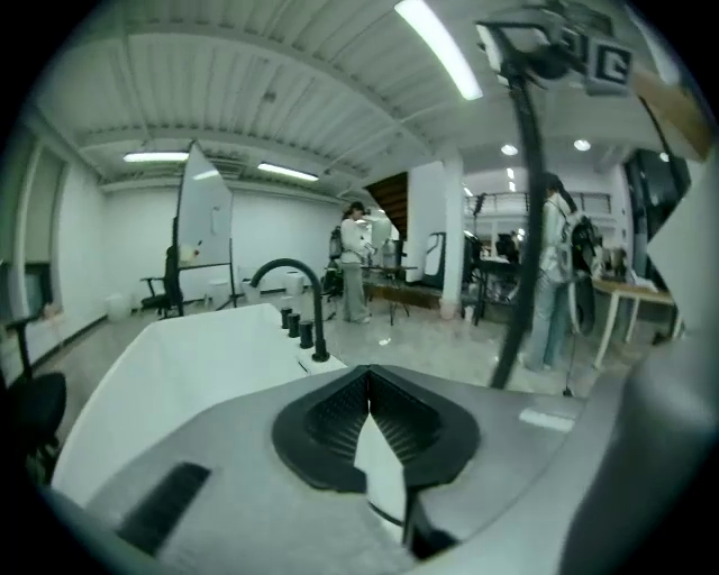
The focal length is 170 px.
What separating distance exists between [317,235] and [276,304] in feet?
7.859

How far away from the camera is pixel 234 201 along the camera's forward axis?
3009 millimetres

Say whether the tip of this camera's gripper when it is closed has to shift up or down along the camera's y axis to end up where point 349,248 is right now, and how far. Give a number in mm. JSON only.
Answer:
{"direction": "up", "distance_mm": 478}

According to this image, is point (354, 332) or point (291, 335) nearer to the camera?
point (291, 335)

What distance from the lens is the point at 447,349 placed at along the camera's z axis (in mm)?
1511

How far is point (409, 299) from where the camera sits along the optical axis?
9.989ft

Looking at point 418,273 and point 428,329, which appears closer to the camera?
point 428,329

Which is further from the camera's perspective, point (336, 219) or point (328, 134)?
point (336, 219)

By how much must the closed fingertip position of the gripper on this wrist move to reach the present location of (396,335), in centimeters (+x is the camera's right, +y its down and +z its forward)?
(32.8, 51.8, 175.7)

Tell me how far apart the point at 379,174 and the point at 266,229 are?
9.422 ft

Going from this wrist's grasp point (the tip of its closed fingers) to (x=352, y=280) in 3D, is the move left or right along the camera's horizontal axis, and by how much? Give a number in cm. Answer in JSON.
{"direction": "left", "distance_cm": 18.3}

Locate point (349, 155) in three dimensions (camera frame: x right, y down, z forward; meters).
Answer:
(-0.320, -2.526, 2.834)

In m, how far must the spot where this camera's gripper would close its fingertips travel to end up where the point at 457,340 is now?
1.926

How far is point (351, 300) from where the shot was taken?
2.135 meters

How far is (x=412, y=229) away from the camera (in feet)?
10.187

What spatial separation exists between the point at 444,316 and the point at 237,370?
2.448 m

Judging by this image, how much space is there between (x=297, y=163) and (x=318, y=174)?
0.522 m

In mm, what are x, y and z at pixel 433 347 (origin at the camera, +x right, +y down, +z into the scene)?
(660, 622, 1564)

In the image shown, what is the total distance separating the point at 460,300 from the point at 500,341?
3.105ft

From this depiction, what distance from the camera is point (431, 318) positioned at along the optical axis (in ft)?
7.763

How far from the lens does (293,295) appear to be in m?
3.755

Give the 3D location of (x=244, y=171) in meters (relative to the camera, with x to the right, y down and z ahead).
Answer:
(-2.662, -2.488, 2.825)

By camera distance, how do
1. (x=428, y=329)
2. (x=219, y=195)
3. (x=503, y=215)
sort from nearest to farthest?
(x=219, y=195) → (x=428, y=329) → (x=503, y=215)

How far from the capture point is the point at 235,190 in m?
2.963

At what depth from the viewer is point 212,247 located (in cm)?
123.8

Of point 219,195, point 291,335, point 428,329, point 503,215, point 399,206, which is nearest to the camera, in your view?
point 291,335

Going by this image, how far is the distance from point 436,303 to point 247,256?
407.7cm
